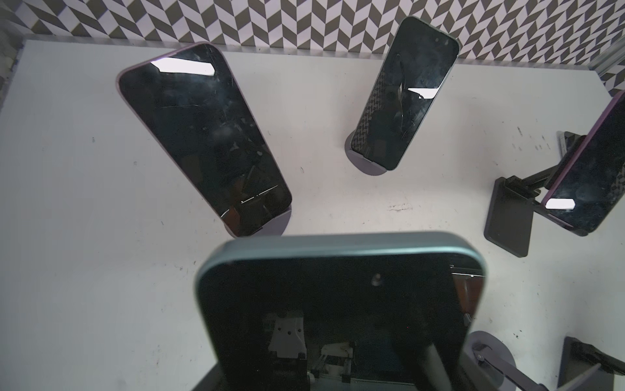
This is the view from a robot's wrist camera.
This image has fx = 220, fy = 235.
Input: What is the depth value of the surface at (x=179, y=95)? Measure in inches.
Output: That's 6.0in.
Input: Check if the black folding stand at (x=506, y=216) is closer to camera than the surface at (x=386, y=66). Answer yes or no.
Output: No
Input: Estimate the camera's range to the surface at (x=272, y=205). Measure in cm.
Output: Roughly 23.1cm from the viewpoint.
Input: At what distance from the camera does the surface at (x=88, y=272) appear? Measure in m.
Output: I'd say 0.250m.
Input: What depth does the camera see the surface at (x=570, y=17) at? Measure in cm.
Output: I'd say 42.5cm.
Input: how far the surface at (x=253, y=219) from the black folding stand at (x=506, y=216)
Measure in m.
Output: Around 0.388m, point to point.
